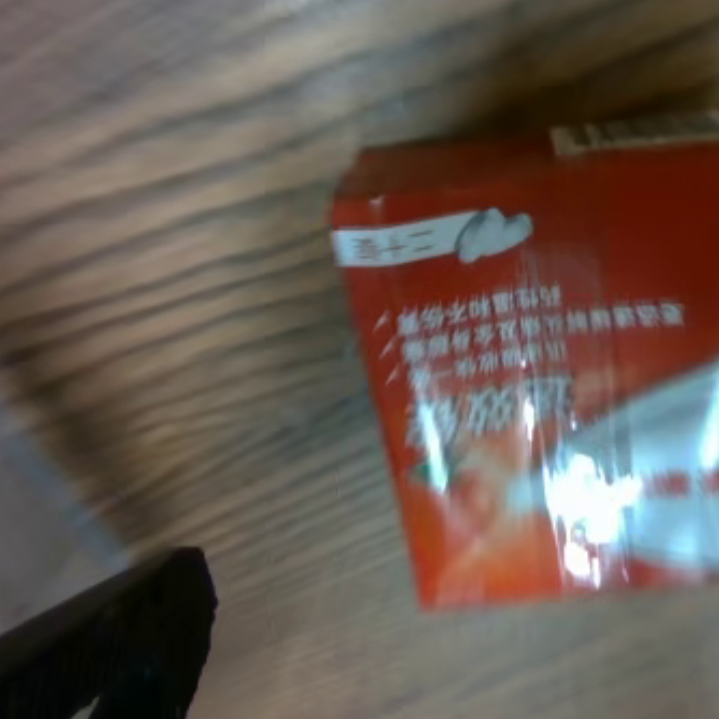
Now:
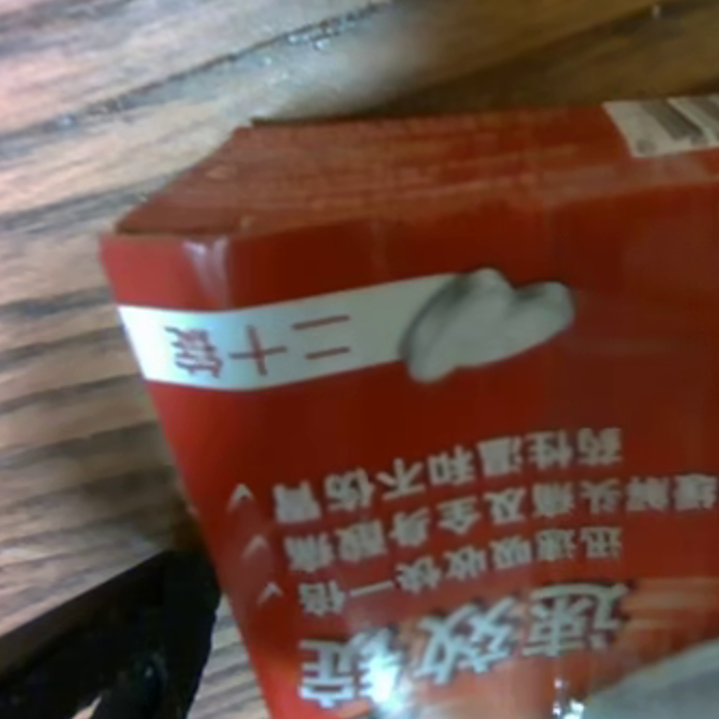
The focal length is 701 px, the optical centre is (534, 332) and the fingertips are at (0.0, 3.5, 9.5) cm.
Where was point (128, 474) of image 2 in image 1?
[283, 363]
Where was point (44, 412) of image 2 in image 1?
[241, 322]
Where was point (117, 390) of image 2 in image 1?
[281, 308]
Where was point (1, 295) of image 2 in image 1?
[220, 252]
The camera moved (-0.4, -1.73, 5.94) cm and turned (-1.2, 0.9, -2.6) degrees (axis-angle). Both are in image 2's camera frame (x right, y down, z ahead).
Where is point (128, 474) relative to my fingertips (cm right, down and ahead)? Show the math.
Same point in image 1: (283, 363)
Lens distortion: small
Corrected for the turn = (283, 363) rotated by (1.2, -0.9, 2.6) degrees = (270, 337)
Disparity in x = 270 - 128 = 142 px
Pixels from centre = 270 - 534 = -264 px
Depth = (focal length * move right - pixels from centre * move ahead) / disparity = (701 * (-0.4) - (-264) * 5.94) / 142 = (-280.4 - (-1568.16)) / 142 = 1287.76 / 142 = 9.1 cm
Right of the camera = (x - centre x) * depth / focal length = (128 - 534) * 9.1 / 701 = -5.3 cm
Down from the camera = (y - centre y) * depth / focal length = (474 - 332) * 9.1 / 701 = 1.8 cm
Offset = (right, down, depth) - fingertips = (-5.3, 1.8, 9.1) - (0.0, 3.5, 9.5) = (-5.3, -1.7, -0.4) cm
Would the fingertips close on that exact spot? no
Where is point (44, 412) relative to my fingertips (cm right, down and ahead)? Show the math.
Same point in image 1: (241, 322)
Lens distortion: small
Corrected for the turn = (241, 322) rotated by (1.2, -0.9, 2.6) degrees = (229, 294)
Disparity in x = 229 - 44 = 185 px
Pixels from centre = 229 - 534 = -305 px
Depth = (focal length * move right - pixels from centre * move ahead) / disparity = (701 * (-0.4) - (-305) * 5.94) / 185 = (-280.4 - (-1811.7)) / 185 = 1531.3 / 185 = 8.3 cm
Right of the camera = (x - centre x) * depth / focal length = (44 - 534) * 8.3 / 701 = -5.8 cm
Down from the camera = (y - centre y) * depth / focal length = (412 - 332) * 8.3 / 701 = 0.9 cm
Offset = (right, down, depth) - fingertips = (-5.8, 0.9, 8.3) - (0.0, 3.5, 9.5) = (-5.8, -2.6, -1.2) cm
Would the fingertips close on that exact spot? no
